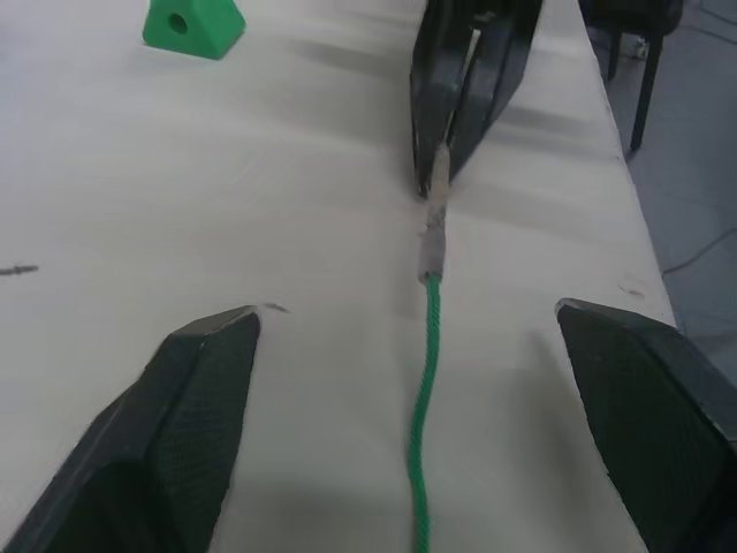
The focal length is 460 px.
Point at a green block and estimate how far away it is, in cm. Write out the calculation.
Location: (196, 28)
Edge pixels: (144, 29), (243, 29)
Apparent span = 243 - 144 = 99 px
Physical span ≈ 3.8 cm
Distance = focal length * physical span / apparent span = 460 * 3.8 / 99 = 17.7 cm
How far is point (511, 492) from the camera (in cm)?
8.8
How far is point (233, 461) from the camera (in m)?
0.08
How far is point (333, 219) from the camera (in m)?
0.13
